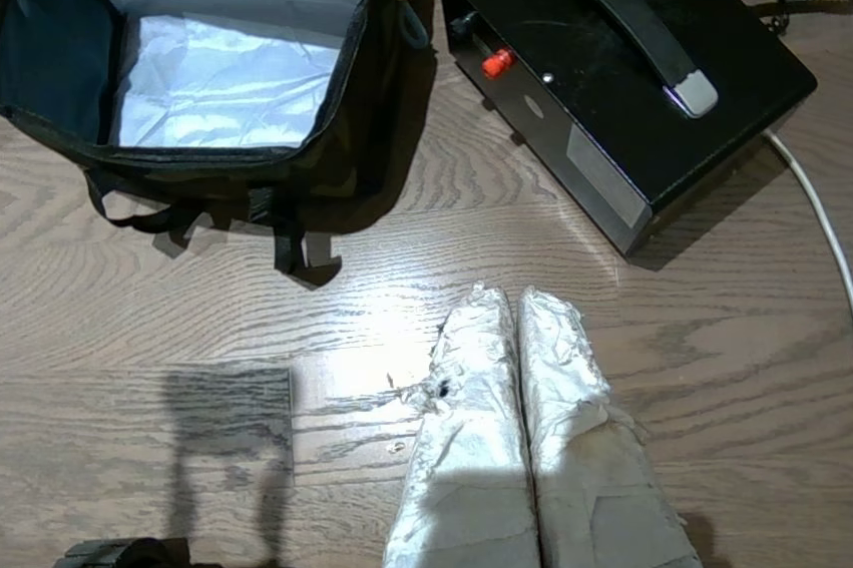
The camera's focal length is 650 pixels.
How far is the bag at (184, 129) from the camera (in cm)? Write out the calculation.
Actual span ≈ 35.2 cm
Edges: (18, 129), (422, 129)
Span in the image = 422 - 18 = 404 px
Distance from the camera = focal length * actual span / span in the image = 650 * 35.2 / 404 = 56.6 cm
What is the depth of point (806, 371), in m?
0.601
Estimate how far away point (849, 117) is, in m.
0.626
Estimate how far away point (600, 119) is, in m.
0.498
